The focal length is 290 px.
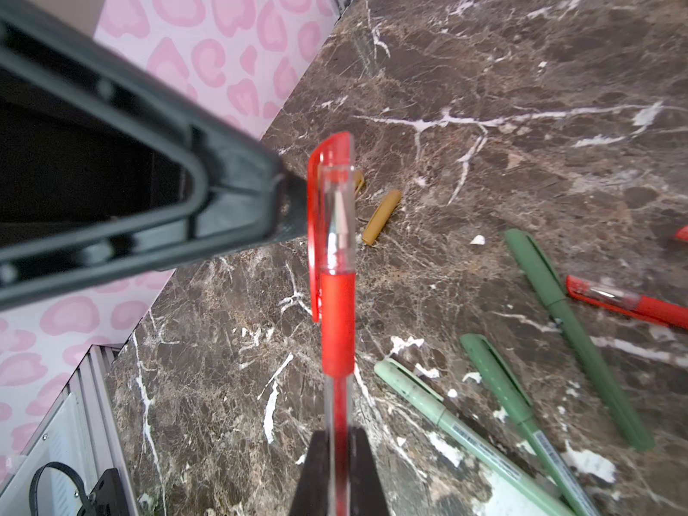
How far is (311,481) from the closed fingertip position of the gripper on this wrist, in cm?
2.7

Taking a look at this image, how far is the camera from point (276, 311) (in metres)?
0.322

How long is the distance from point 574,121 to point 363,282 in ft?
0.714

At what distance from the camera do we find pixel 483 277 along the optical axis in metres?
0.234

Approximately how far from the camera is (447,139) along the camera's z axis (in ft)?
0.973

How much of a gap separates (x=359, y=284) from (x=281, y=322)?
98 millimetres

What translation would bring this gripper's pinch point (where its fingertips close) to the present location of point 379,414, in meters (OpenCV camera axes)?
(0.032, 0.068, 0.140)

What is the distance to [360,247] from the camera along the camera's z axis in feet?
0.983

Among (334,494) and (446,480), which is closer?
(334,494)

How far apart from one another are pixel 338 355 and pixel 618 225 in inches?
9.08

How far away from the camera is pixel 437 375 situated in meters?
0.224

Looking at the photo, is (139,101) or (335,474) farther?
(335,474)

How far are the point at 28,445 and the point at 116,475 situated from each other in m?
0.290

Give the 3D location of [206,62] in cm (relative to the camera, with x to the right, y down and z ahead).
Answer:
(-21.5, -28.5, 44.3)

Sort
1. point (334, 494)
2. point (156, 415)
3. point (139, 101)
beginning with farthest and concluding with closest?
point (156, 415), point (334, 494), point (139, 101)

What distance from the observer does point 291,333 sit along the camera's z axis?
0.994 ft

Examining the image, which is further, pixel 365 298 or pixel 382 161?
pixel 382 161

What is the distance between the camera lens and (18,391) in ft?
1.440

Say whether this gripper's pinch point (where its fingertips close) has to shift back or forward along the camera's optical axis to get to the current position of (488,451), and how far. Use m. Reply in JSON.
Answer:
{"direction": "forward", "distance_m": 0.092}

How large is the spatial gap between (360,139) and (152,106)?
331 mm

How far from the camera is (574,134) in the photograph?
0.241 meters

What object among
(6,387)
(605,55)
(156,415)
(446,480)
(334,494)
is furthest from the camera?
(6,387)

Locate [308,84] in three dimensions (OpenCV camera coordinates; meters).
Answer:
(-0.057, -0.257, 0.455)

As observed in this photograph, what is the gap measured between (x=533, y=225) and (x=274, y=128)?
0.382m

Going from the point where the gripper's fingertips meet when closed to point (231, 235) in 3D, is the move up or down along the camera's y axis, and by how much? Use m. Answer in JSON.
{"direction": "up", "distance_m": 0.054}

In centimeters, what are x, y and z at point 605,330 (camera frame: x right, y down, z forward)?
(16.7, 4.3, 19.0)

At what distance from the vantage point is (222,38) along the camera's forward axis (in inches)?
17.50
